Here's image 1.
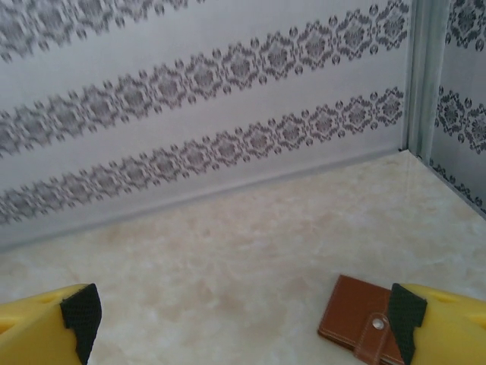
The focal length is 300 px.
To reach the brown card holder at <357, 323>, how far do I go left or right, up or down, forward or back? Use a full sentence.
To bring the fingertips to the brown card holder at <357, 323>, the gripper must move 4.5 inches right, 7.1 inches down and 5.4 inches forward.
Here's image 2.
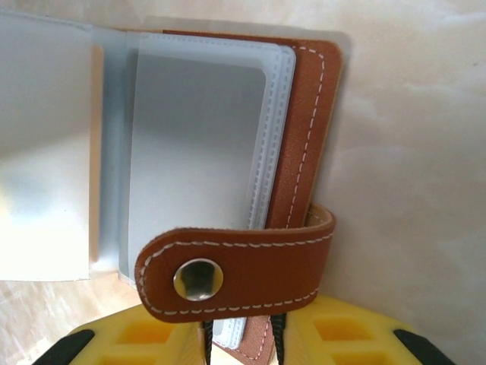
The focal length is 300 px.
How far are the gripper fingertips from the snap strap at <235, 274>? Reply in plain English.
Straight-line range from the fingertips to the snap strap at <235, 274>: 1.5 inches.
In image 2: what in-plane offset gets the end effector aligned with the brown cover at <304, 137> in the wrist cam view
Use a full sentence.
Along its own axes, the gripper should go toward the brown cover at <304, 137> by 0.6 inches right and 2.0 inches up.
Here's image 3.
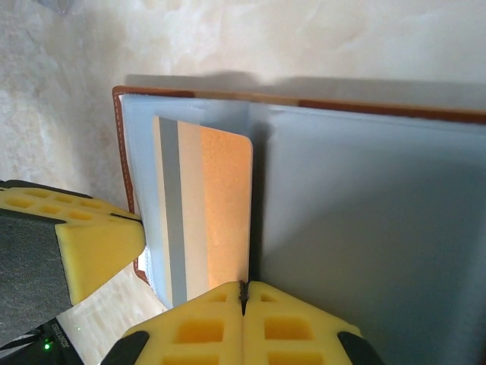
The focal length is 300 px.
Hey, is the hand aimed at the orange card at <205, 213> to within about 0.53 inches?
no
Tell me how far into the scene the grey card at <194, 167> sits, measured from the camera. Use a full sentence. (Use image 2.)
The photo places the grey card at <194, 167> at a depth of 3.6 inches.
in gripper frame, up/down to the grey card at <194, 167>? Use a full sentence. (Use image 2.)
Seen from the wrist camera, the grey card at <194, 167> sits off the gripper axis vertically, at 1.5 inches up.
